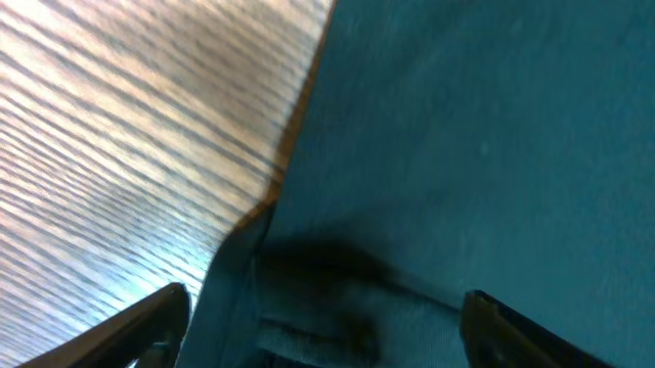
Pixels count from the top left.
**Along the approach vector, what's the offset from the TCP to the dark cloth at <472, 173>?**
0.052 meters

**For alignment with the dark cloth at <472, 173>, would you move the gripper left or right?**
Right

